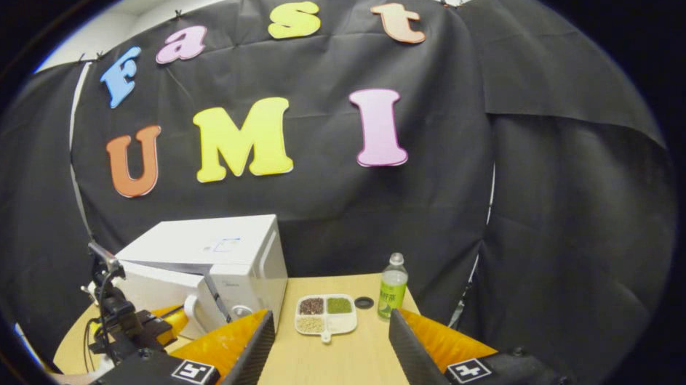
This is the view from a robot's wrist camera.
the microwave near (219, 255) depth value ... 41 cm.
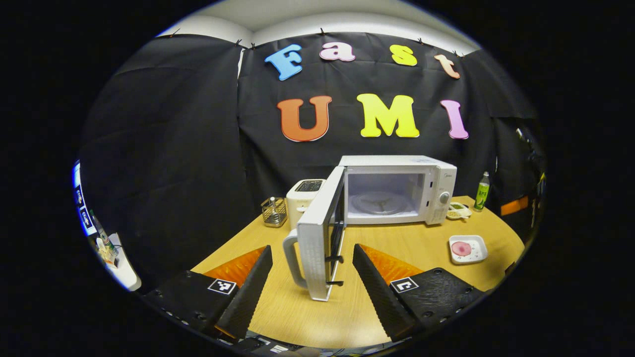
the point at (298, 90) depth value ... 78 cm.
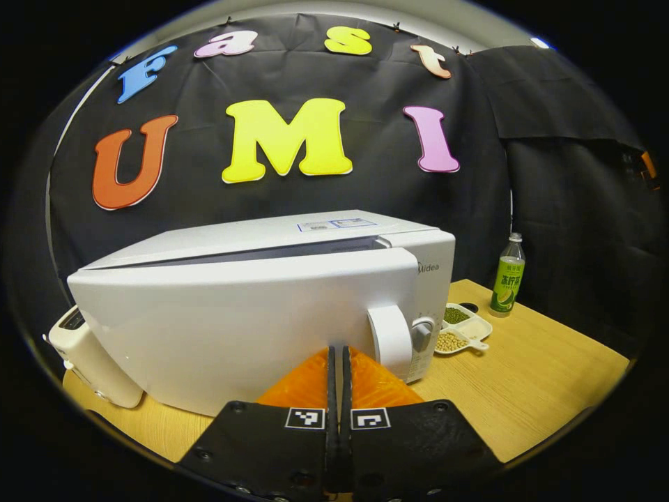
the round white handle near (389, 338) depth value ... 12 cm.
